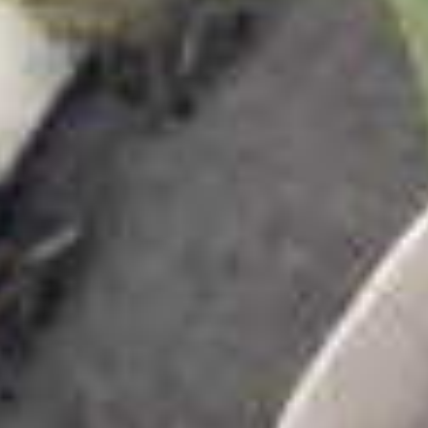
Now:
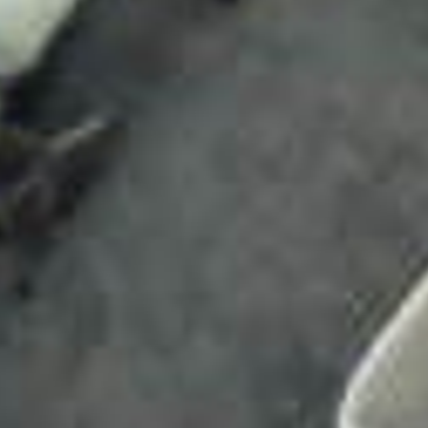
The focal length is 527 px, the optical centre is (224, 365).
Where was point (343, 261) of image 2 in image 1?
[311, 346]
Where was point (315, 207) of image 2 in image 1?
[281, 298]
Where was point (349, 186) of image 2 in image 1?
[311, 276]
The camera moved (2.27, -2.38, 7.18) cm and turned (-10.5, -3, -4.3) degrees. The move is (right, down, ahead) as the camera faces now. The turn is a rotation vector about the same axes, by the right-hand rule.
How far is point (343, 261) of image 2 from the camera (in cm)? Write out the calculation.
Match in image 1: (311, 346)
Lens distortion: small
With the camera's turn undone = (311, 346) rotated by (10.5, 3, 4.3) degrees = (347, 255)
Disparity in y = 255 - 261 = -6 px, too small to triangulate
Depth by eye ≈ 138.6 cm
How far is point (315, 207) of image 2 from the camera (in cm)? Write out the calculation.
Match in image 1: (281, 298)
Lens distortion: too large to triangulate
Depth by eye ≈ 146.3 cm
